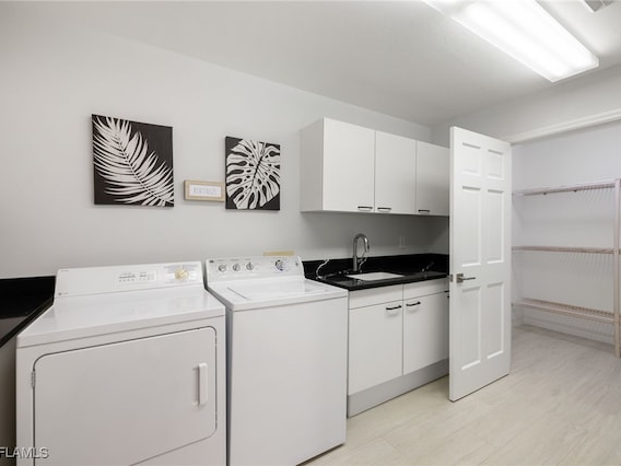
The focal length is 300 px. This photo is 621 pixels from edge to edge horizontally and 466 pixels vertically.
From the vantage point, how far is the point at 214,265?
201 centimetres

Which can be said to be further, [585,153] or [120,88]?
[585,153]

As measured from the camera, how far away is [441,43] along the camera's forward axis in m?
1.82

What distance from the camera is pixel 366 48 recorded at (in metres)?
1.90

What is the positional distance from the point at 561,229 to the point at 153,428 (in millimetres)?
4445

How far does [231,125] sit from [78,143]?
918mm

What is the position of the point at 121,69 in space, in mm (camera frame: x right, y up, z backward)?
(-1146, 998, -1869)

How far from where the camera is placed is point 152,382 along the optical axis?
1293 mm

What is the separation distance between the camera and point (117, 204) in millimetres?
1859

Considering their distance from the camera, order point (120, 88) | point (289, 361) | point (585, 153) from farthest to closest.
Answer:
point (585, 153), point (120, 88), point (289, 361)

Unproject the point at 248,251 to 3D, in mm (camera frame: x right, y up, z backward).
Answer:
(-463, -136, -2282)

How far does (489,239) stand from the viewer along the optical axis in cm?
242

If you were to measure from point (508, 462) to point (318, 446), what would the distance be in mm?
1041

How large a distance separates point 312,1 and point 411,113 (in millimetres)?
1754

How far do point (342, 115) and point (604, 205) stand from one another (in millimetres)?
3129

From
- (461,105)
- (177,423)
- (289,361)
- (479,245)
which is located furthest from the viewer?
(461,105)

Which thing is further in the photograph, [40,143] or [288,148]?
[288,148]

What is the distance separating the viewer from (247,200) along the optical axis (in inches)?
88.8

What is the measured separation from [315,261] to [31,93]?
2049 millimetres

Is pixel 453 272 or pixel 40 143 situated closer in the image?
pixel 40 143

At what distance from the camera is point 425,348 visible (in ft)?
7.85

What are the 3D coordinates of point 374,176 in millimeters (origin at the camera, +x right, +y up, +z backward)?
(527, 460, -2409)

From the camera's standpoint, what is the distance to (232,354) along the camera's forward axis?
1.46 metres
